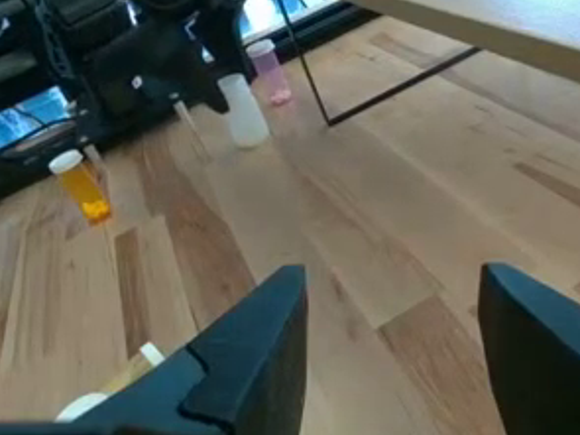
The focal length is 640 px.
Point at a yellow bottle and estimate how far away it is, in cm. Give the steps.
Position in the image: (69, 168)
Opposite edges: (61, 154), (99, 221)
Span in the image = sqrt((99 - 61)^2 + (221 - 154)^2) = 77 px
True span ≈ 6.6 cm
Depth = focal length * true span / span in the image = 640 * 6.6 / 77 = 54.9 cm
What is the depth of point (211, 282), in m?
0.415
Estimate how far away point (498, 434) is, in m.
0.260
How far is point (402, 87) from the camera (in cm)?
56.2
